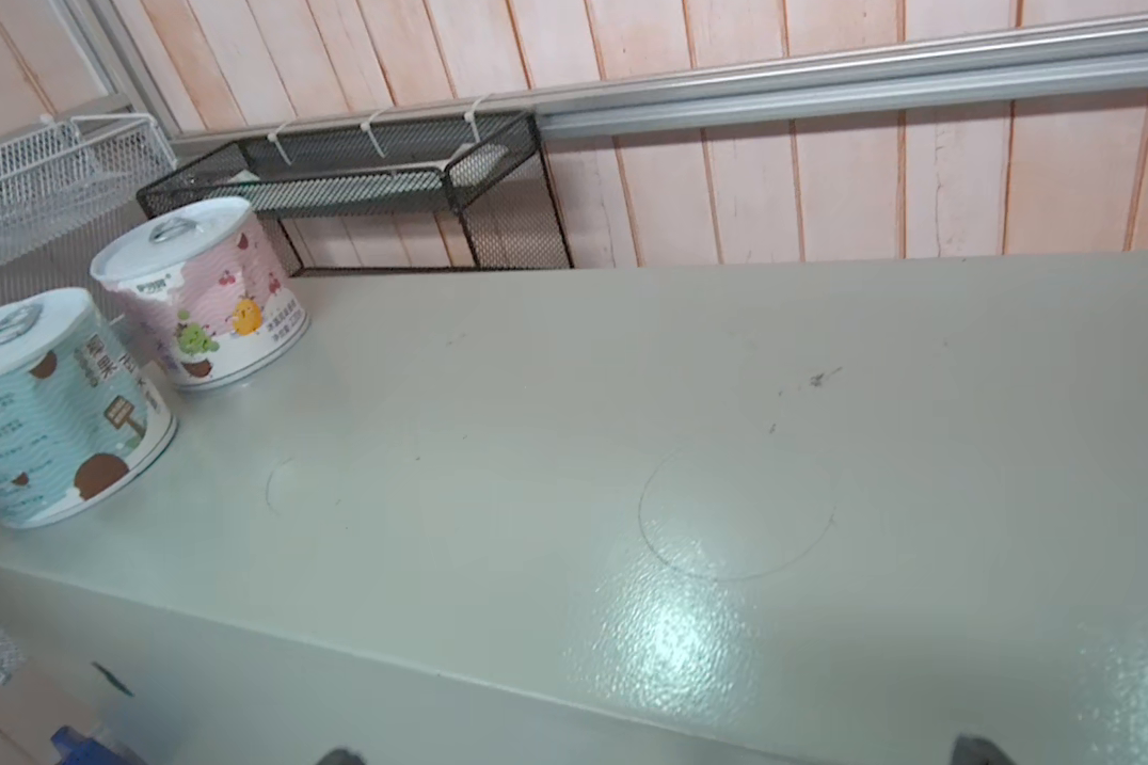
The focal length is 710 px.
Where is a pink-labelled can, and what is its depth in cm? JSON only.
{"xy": [191, 269], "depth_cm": 32.4}
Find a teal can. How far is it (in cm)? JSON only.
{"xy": [28, 402], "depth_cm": 26.9}
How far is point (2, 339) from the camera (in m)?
0.288
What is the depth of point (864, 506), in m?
0.205
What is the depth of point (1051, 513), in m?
0.189
